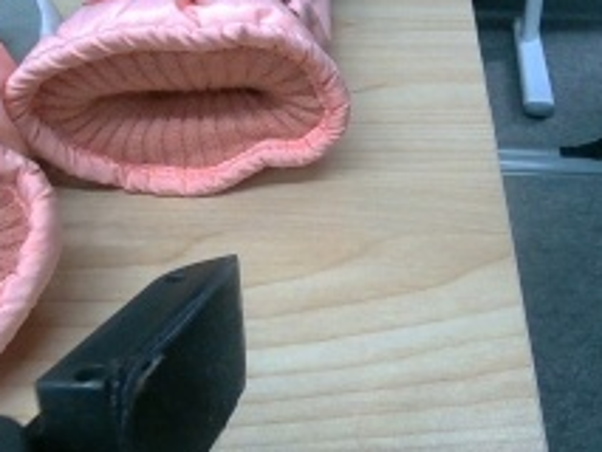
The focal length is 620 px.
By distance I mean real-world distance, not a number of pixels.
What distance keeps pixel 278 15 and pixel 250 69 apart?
1.7cm

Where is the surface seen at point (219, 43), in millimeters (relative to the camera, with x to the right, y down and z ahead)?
(-21, -50, 179)

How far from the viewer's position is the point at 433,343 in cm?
15.3

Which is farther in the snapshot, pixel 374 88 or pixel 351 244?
pixel 374 88

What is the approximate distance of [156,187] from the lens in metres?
0.21

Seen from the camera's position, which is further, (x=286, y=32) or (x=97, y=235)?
(x=97, y=235)

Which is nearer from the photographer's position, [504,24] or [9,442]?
[9,442]

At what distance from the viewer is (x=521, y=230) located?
1.07 meters

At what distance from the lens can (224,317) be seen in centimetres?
8.9

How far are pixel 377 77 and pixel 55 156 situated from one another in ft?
0.42

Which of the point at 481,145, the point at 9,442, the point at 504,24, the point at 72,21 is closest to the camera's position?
the point at 9,442

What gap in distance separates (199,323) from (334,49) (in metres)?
0.23

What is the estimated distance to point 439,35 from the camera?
0.29 meters

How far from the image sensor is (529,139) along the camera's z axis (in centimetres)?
128.7

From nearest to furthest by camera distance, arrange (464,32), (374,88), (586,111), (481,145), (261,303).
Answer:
(261,303) < (481,145) < (374,88) < (464,32) < (586,111)

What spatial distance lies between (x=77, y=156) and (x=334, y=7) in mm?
174

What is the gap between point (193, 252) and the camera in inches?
7.53

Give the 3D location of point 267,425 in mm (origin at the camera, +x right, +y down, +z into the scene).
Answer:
(-7, 46, 142)

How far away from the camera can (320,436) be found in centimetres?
13.8

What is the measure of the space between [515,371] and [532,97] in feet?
4.42

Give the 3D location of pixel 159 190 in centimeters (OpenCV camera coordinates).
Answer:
(-4.4, -1.1, 21.3)

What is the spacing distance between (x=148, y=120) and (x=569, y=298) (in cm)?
88.9

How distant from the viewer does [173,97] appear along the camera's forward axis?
202 mm
